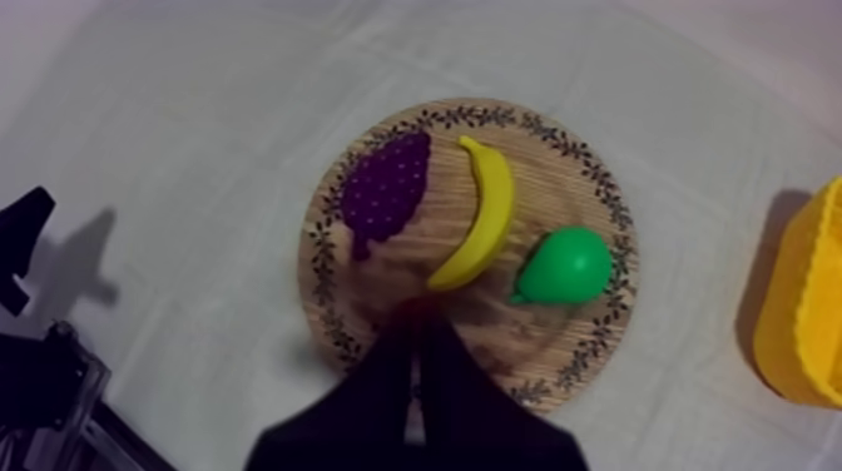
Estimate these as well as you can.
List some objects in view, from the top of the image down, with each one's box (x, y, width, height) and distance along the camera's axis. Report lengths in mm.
1. round wooden plate: [298, 99, 340, 314]; 403 mm
2. purple toy grapes: [341, 133, 90, 128]; 403 mm
3. yellow toy banana: [427, 135, 88, 157]; 420 mm
4. yellow plastic basket: [754, 178, 88, 230]; 305 mm
5. green toy pear: [510, 227, 103, 77]; 375 mm

